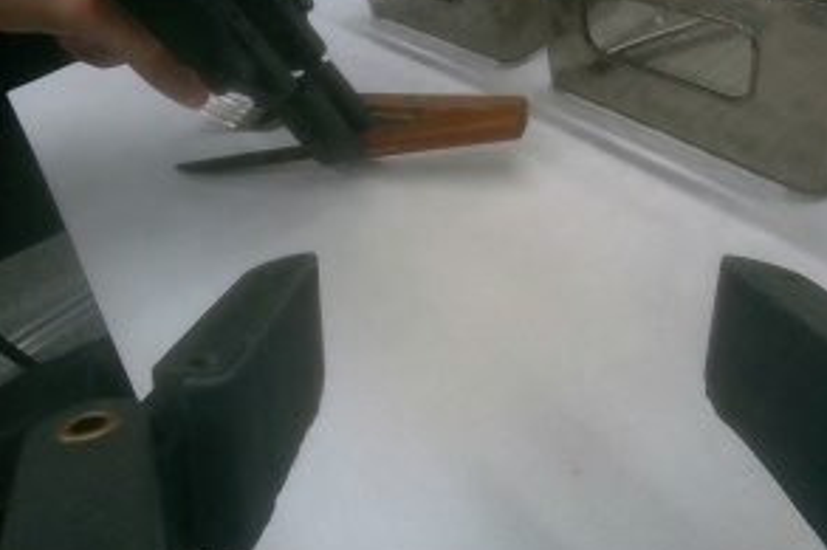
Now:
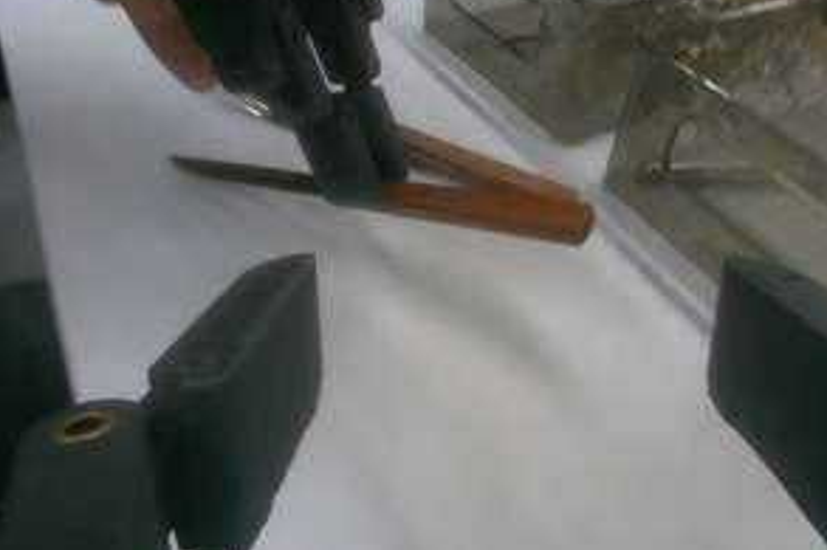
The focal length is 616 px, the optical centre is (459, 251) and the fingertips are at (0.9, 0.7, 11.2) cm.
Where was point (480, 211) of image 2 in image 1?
[438, 133]
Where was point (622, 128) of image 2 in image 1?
[548, 27]
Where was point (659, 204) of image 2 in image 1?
[606, 86]
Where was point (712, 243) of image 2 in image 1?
[662, 101]
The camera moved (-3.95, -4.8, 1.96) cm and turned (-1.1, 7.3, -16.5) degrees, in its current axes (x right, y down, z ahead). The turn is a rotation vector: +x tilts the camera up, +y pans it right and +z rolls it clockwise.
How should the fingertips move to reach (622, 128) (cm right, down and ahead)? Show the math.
In image 1: (548, 27)
Lens distortion: small
Corrected for the turn = (548, 27) rotated by (1.1, -7.3, 16.5) degrees = (531, 41)
Disparity in x = 531 − 622 = -91 px
Pixels from centre = 531 − 459 = 72 px
Depth = (focal length × move right − pixels from centre × move ahead) ÷ disparity = (616 × (-3.95) − 72 × 1.96) ÷ (-91) = (-2433.2 − 141.12) ÷ (-91) = -2574.32 ÷ (-91) = 28.3 cm
Right of the camera = (x − centre x) × depth ÷ focal length = (622 − 459) × 28.3 ÷ 616 = 7.5 cm
Down from the camera = (y − centre y) × depth ÷ focal length = (128 − 251) × 28.3 ÷ 616 = -5.7 cm
Offset = (right, down, depth) − fingertips = (7.5, -5.7, 28.3) − (0.9, 0.7, 11.2) = (6.6, -6.4, 17.1) cm
Between the fingers? no
